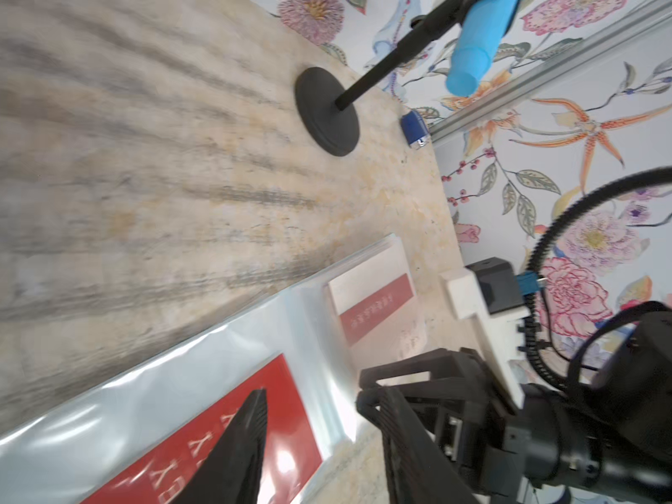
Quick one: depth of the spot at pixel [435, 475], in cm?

Approx. 6.3 cm

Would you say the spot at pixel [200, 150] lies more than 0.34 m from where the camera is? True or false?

False

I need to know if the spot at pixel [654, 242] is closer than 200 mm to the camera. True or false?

False

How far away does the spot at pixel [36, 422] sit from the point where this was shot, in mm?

Approx. 136 mm

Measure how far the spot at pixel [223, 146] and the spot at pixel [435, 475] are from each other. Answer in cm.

Approx. 26.2 cm

